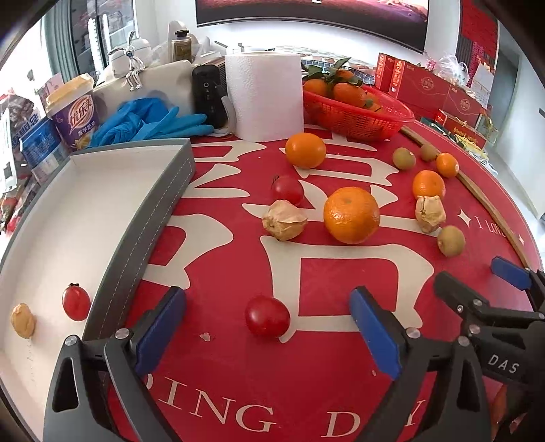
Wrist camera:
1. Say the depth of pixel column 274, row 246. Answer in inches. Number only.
5.4
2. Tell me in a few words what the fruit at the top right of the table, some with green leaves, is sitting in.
a red basket
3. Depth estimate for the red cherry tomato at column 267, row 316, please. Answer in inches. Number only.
3.6
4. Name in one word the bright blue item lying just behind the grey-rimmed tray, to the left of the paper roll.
gloves
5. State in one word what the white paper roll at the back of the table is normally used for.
wiping
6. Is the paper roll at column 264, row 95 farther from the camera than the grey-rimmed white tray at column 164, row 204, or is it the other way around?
paper roll
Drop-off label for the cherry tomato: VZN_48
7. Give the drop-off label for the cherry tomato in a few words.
VZN_48
